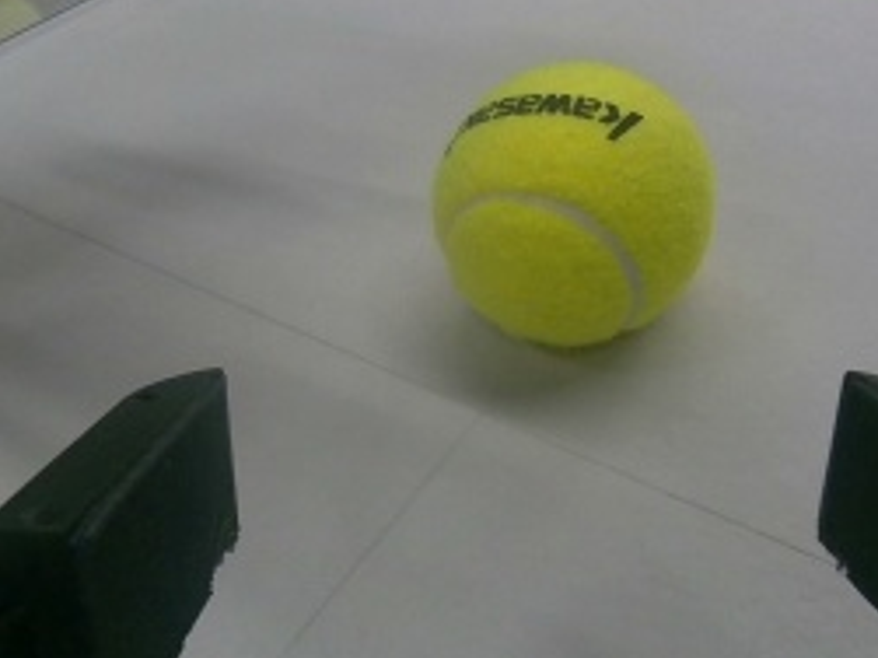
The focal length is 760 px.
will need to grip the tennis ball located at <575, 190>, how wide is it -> 61 millimeters.
